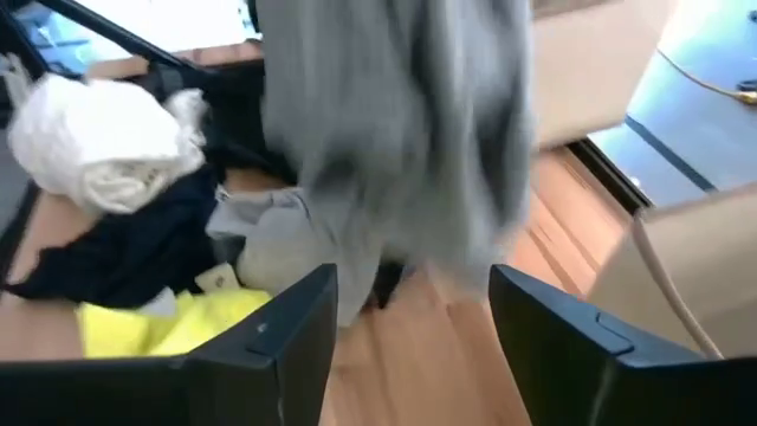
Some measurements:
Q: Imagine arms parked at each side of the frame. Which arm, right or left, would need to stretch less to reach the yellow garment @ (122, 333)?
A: left
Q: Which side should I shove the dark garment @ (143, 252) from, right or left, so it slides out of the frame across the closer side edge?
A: right
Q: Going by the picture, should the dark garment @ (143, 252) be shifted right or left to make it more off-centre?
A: left
